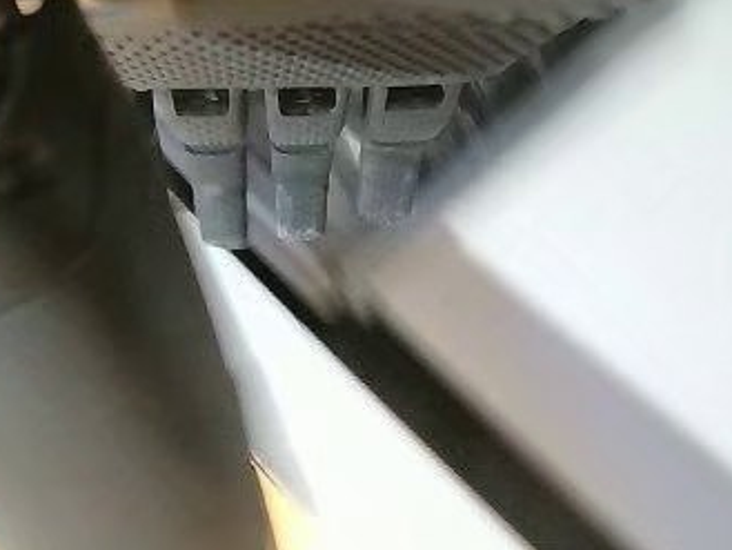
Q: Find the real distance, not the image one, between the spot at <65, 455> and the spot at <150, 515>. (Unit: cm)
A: 1.3 cm
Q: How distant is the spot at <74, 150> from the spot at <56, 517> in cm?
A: 3.5 cm
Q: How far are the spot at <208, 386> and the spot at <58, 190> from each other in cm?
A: 2.6 cm
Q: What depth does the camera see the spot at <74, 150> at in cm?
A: 5.2 cm
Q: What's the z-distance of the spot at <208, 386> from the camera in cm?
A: 6.8 cm
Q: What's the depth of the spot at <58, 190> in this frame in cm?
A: 5.1 cm
